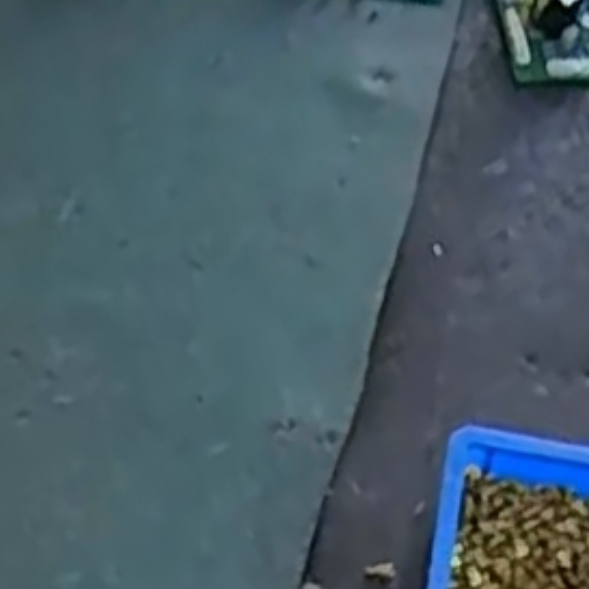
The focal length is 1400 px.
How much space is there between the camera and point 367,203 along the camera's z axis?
76.7 centimetres

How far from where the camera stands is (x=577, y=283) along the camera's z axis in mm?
743

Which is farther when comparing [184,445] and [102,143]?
[102,143]

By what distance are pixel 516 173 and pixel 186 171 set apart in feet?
0.60

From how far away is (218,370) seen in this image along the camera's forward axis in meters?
0.69

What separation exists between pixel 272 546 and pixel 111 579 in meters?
0.07

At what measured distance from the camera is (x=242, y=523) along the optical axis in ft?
2.06

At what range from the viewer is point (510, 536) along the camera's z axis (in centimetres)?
59.2

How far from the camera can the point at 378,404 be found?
26.68 inches

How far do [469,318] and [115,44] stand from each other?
11.29 inches

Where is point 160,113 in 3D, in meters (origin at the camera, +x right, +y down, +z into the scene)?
(-0.078, -0.106, 0.819)

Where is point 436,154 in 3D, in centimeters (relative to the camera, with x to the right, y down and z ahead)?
(7.9, -7.8, 79.7)

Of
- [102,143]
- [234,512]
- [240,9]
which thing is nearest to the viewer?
[234,512]

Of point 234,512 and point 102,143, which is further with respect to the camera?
point 102,143

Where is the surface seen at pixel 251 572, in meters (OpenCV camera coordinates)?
(-0.019, 0.123, 0.610)

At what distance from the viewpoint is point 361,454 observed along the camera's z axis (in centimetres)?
65.7

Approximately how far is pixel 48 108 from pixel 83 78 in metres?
0.03

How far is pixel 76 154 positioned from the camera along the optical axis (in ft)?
2.57

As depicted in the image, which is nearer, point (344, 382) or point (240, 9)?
point (344, 382)

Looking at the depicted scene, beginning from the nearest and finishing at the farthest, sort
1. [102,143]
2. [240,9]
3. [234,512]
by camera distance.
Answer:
1. [234,512]
2. [102,143]
3. [240,9]

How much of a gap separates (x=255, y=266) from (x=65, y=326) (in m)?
0.11

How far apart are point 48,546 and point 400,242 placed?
0.25m

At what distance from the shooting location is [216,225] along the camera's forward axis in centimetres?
75.2
